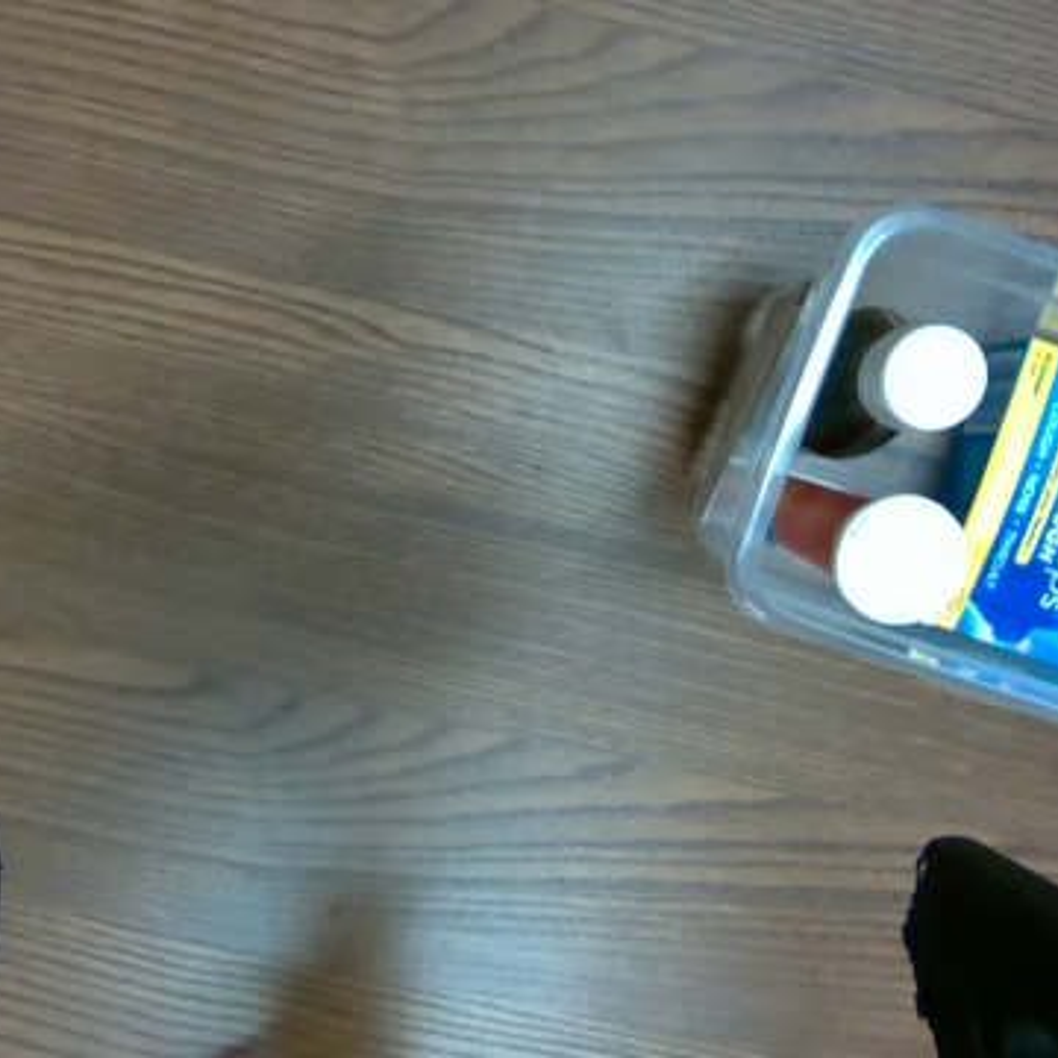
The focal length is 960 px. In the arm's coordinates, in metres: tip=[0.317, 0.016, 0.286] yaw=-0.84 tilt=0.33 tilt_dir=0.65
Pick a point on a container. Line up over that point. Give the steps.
Container: pixel (938, 268)
Going straight down, the gripper lands at: (429, 525)
Offset right in the image ≈ 0.162 m
Offset up in the image ≈ 0.092 m
Image right, in the arm's axes = (cos(yaw), sin(yaw)) = (cos(-0.84), sin(-0.84)) = (0.667, -0.745)
Image up, in the arm's axes = (-sin(yaw), cos(yaw)) = (0.745, 0.667)
Move = offset right × image right + offset up × image up = 0.162 × (0.667, -0.745) + 0.092 × (0.745, 0.667) = (0.177, -0.059) m
Goal = tip + move = (0.317, 0.016) + (0.177, -0.059) = (0.494, -0.043) m
Distance to move = √(0.177² + (-0.059)²) = 0.187 m
Lined up already (within 0.02 m)? 0.187 ≥ 0.02, so no
